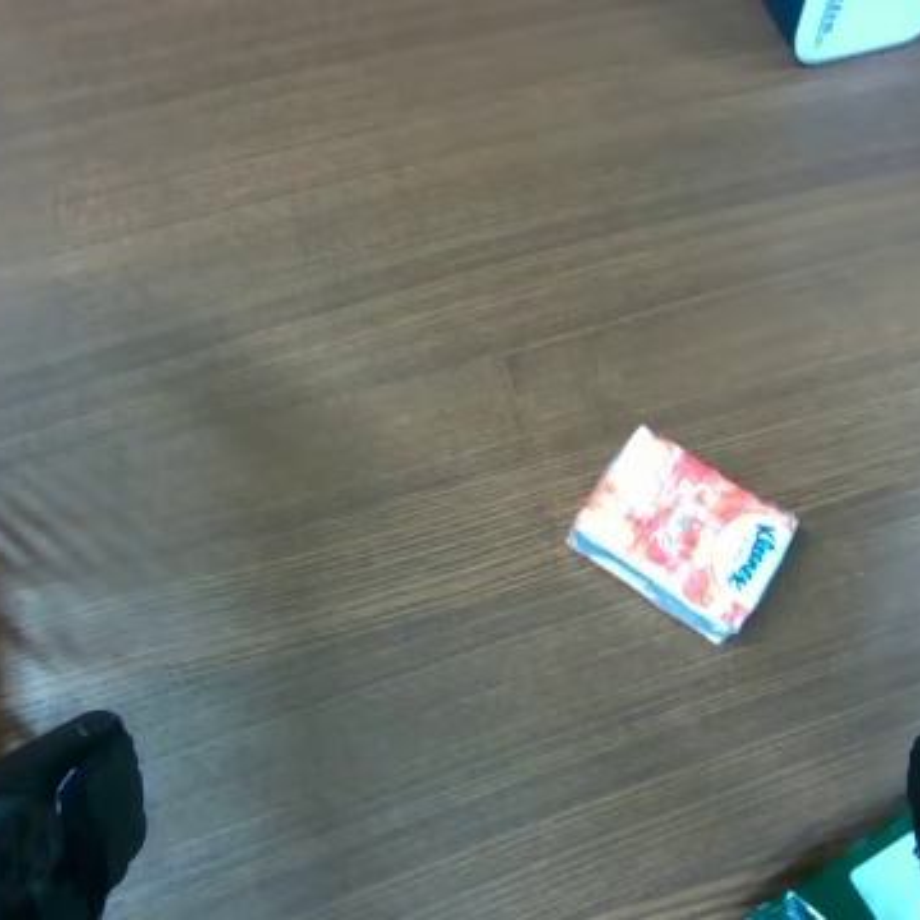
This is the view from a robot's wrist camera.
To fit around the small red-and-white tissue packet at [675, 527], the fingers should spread 7 cm.
